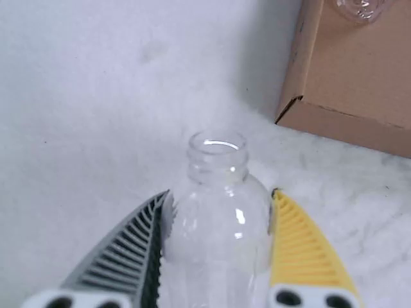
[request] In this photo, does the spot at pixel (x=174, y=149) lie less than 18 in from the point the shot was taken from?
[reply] Yes
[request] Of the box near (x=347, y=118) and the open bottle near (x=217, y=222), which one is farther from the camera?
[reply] The box
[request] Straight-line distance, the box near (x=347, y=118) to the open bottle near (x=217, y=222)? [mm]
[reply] 104 mm
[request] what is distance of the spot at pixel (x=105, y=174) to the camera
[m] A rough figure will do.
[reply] 0.20 m
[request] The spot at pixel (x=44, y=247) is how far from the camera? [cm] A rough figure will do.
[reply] 19 cm
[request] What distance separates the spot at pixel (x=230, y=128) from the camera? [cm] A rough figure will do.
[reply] 20 cm
